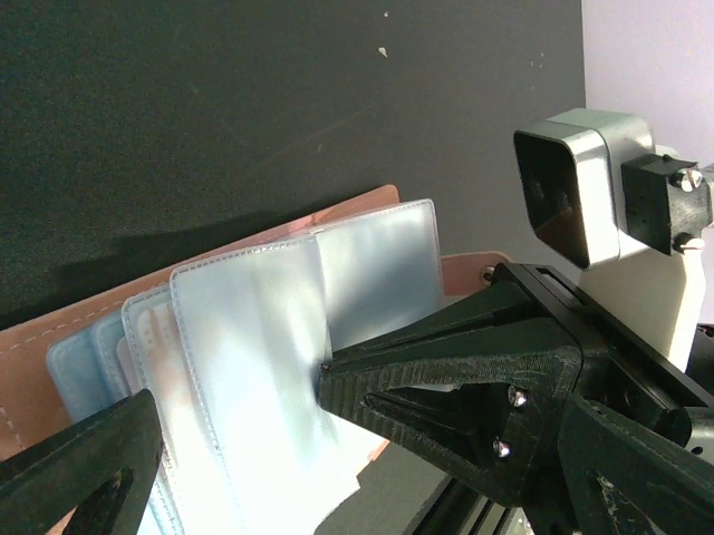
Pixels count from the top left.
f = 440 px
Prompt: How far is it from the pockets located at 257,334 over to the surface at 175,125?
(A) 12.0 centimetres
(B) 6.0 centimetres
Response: (B)

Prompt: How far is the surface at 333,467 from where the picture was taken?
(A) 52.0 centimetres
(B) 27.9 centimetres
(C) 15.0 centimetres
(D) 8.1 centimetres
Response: (C)

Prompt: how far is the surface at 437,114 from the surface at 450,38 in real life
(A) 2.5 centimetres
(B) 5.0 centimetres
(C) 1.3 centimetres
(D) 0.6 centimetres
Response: (B)

